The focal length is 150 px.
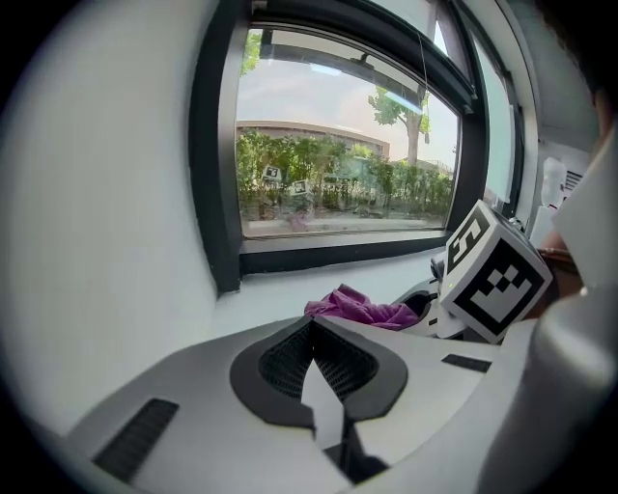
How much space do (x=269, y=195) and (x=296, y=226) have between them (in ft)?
0.347

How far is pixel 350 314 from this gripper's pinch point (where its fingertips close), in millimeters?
62

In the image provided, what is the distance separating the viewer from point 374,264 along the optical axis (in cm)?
35.5

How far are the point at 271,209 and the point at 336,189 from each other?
0.180m

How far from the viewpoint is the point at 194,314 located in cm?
14.6

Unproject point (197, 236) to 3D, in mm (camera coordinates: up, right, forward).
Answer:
(13, -162, 179)

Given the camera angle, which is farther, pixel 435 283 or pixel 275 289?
pixel 275 289

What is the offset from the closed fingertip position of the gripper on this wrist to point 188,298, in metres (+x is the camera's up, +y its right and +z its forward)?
(-0.011, -0.155, 0.031)

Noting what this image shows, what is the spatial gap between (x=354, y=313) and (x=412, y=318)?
2.85 inches

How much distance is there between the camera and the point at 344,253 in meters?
0.339

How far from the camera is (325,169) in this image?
1.147 ft

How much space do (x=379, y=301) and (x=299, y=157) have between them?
35.8 centimetres

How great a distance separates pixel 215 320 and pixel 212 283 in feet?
0.209

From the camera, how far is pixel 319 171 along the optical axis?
1.140 feet

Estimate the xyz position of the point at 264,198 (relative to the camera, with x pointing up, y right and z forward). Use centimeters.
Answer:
(11.6, -11.4, 33.9)

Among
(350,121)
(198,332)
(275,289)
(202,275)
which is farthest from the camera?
(350,121)

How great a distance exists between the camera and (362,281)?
0.296m

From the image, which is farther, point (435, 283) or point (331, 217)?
point (331, 217)

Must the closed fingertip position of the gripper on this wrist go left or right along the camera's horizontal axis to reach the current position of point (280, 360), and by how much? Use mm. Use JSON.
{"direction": "left", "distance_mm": 24}

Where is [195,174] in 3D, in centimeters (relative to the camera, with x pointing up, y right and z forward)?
(9.6, -15.4, 15.4)

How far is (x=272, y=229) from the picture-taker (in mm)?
370

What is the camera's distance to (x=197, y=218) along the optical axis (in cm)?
17.8

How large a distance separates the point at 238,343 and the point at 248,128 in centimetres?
38.4

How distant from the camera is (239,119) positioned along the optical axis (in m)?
0.245

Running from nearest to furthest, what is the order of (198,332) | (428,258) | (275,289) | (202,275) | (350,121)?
(198,332) < (202,275) < (275,289) < (350,121) < (428,258)

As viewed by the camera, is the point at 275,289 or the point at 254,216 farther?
the point at 254,216

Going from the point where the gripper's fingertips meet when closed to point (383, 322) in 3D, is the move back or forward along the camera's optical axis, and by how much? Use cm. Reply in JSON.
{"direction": "forward", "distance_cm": 4.3}
